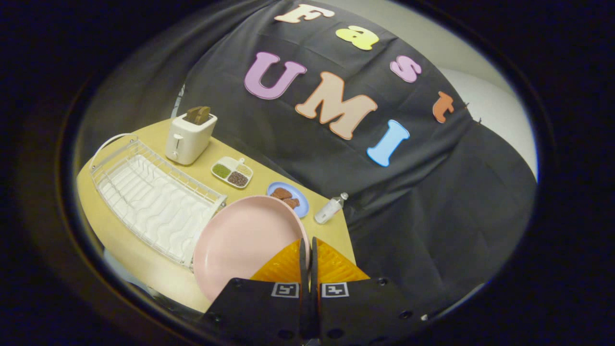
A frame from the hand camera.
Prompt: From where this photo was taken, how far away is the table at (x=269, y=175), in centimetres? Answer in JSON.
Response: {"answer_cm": 72.1}

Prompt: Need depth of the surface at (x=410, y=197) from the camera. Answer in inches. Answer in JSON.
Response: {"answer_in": 35.4}

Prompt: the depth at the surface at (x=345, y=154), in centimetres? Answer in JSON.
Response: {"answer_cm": 84.5}

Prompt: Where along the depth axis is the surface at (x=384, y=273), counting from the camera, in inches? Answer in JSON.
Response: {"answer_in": 30.2}

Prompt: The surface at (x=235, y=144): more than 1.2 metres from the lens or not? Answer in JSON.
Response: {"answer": false}

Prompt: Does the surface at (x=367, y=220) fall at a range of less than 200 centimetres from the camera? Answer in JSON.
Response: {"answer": true}

